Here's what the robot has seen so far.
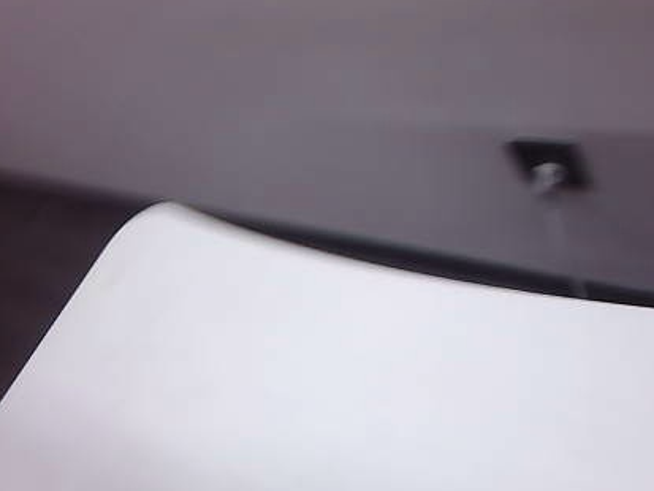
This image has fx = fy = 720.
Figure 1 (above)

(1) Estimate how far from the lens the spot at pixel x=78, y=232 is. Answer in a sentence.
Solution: It's roughly 214.9 centimetres from the lens.
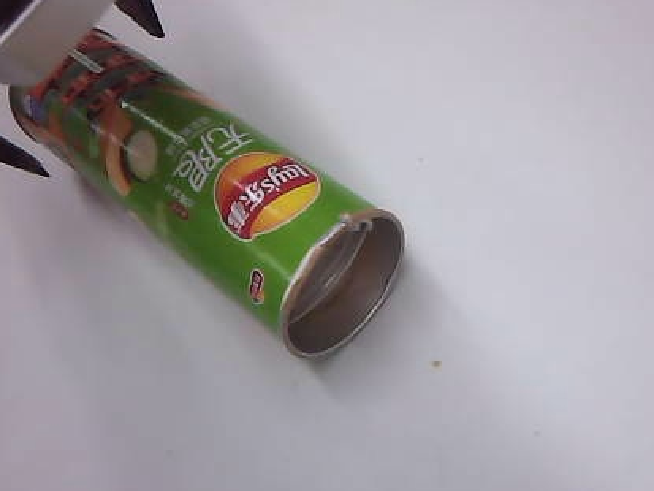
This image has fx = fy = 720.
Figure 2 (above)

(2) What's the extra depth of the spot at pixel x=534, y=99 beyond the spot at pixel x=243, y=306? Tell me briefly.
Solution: Just about 7.6 centimetres.
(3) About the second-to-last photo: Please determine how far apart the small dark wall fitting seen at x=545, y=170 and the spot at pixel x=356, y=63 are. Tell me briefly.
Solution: Close to 28.2 centimetres.
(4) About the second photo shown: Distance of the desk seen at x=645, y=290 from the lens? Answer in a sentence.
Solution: It's roughly 30.1 centimetres from the lens.
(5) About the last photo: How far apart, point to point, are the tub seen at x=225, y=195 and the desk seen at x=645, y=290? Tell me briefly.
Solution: Looks like 18.2 centimetres.
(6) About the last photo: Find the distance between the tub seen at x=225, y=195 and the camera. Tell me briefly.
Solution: 29.4 centimetres, roughly.
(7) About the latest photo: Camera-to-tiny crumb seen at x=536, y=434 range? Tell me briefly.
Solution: About 28.6 centimetres.
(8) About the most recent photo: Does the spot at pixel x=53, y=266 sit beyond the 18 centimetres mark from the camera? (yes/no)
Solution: Yes
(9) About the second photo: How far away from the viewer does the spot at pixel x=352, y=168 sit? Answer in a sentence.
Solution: The spot at pixel x=352, y=168 sits about 37.8 centimetres away.
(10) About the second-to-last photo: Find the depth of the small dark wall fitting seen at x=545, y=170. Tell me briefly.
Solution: Estimated at 93.4 centimetres.
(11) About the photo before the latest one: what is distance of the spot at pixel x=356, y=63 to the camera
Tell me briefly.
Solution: Roughly 91.0 centimetres from the viewpoint.
